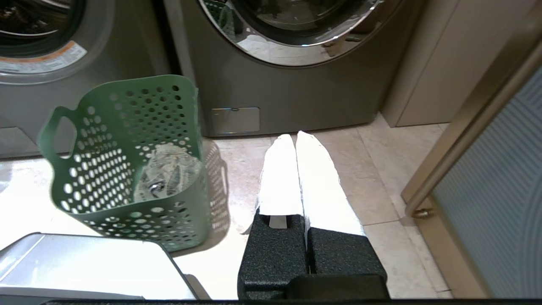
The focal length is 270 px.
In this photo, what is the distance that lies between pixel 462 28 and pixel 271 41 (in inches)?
21.52

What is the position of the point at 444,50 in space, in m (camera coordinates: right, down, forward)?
(0.520, -0.309, 0.808)

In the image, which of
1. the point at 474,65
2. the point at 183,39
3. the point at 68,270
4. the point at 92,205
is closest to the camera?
the point at 68,270

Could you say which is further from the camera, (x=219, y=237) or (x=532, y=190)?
(x=219, y=237)

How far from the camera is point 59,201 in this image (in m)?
0.49

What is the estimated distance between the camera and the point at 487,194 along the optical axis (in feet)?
1.84

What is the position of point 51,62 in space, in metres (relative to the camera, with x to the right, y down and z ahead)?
(-0.584, -0.242, 0.714)

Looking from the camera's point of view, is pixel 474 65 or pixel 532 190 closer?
pixel 532 190

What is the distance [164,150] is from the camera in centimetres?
83.4

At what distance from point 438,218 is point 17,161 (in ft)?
4.32

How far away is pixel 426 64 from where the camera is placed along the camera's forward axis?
0.84 meters

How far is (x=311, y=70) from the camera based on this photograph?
81.6cm

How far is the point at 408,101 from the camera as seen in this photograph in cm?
95.3

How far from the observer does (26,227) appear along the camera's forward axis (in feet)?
2.49

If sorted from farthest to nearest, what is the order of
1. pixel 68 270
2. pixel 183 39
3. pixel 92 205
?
pixel 183 39, pixel 92 205, pixel 68 270

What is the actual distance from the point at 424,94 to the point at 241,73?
63.7cm

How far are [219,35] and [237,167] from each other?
41.5cm

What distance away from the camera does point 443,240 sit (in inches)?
27.21

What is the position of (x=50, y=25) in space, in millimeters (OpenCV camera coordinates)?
(-801, -463, 977)

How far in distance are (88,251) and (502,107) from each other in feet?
2.42

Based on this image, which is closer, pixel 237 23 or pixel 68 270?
pixel 68 270

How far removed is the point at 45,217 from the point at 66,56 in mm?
461

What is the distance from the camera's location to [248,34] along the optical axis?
2.301 feet
